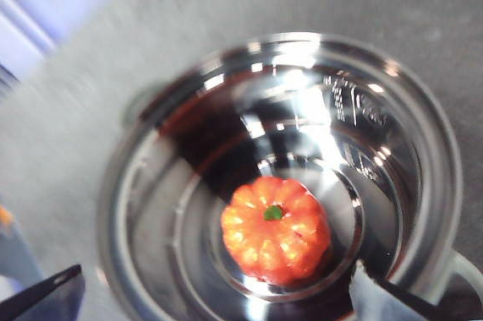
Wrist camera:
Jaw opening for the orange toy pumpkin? ~7.1 cm.
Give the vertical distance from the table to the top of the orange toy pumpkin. ~10.8 cm.
